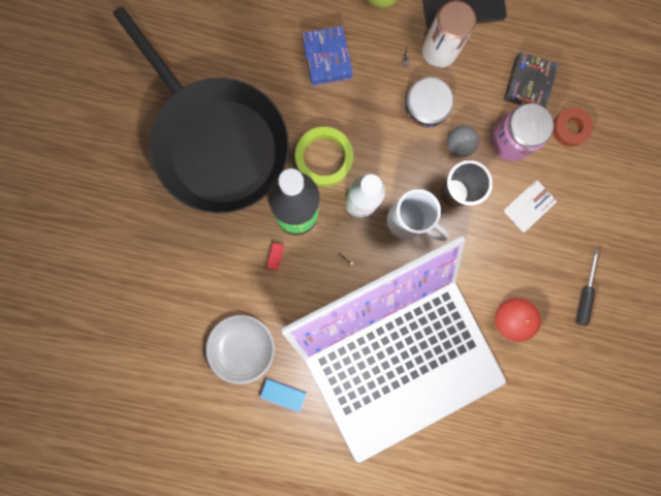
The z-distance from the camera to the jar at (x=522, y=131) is 89.8 cm.
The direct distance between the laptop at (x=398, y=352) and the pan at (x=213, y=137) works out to 50.7 cm.
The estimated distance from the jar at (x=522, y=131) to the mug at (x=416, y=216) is 22.7 cm.
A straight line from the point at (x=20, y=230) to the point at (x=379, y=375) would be 68.3 cm long.
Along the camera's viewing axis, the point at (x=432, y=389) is 94.2 cm out.
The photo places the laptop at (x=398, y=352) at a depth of 94.4 cm.
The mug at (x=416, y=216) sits 97.3 cm from the camera.
